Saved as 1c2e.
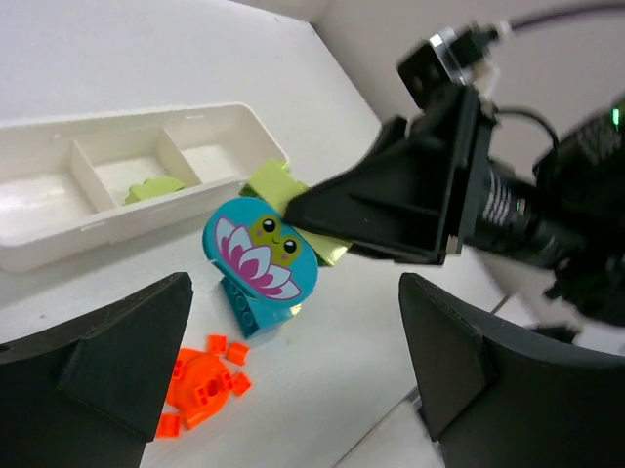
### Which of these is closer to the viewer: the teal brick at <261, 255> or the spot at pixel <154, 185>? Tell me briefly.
The teal brick at <261, 255>, by the look of it.

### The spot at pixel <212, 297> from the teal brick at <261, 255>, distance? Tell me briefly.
Around 18.9 centimeters, point to point.

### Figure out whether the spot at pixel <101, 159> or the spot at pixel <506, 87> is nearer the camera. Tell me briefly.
The spot at pixel <101, 159>, I think.

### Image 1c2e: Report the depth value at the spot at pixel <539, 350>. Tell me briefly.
7.4 centimeters from the camera.

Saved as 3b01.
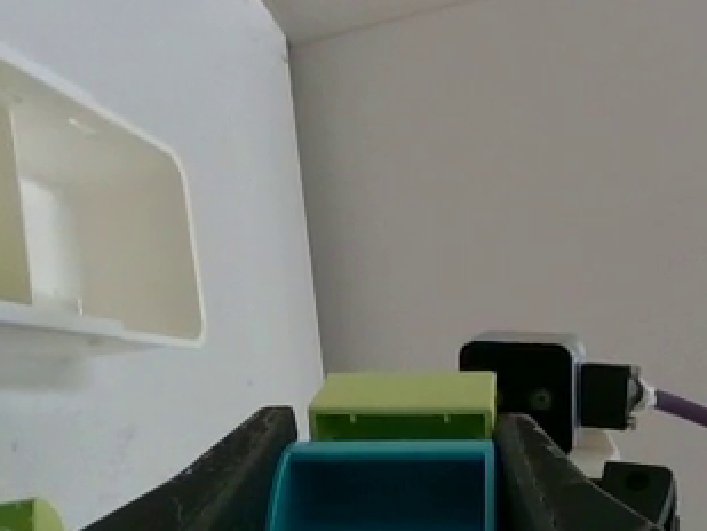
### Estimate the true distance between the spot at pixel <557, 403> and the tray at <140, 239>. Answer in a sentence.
The distance is about 23.1 centimeters.

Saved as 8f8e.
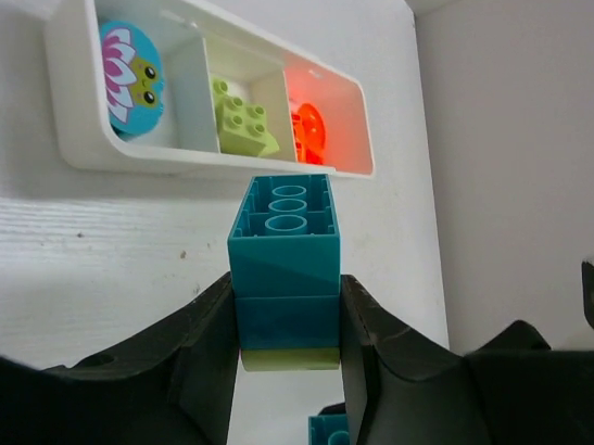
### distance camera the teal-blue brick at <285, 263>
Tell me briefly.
Estimated at 12.0 centimeters.

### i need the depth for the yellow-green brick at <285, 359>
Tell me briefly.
Close to 13.3 centimeters.

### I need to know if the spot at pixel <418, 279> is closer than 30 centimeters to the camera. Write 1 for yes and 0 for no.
0

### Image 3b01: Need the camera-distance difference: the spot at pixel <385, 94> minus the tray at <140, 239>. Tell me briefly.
About 48.2 centimeters further away.

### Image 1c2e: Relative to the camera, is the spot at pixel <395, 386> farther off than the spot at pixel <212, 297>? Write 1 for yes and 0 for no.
1

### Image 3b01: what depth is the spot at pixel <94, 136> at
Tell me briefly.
Looks like 39.8 centimeters.

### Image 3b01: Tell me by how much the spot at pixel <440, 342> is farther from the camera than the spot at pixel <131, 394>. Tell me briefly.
Approximately 35.9 centimeters.

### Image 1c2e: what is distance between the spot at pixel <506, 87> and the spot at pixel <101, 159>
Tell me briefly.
Approximately 62.6 centimeters.

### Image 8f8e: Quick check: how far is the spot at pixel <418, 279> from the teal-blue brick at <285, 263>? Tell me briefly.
Just about 55.9 centimeters.

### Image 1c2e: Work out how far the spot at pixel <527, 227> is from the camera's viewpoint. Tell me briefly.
24.0 centimeters.

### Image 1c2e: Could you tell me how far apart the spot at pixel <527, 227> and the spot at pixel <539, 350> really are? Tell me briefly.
Somewhere around 19.1 centimeters.

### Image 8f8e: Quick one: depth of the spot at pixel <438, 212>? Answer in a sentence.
The spot at pixel <438, 212> sits about 79.8 centimeters away.

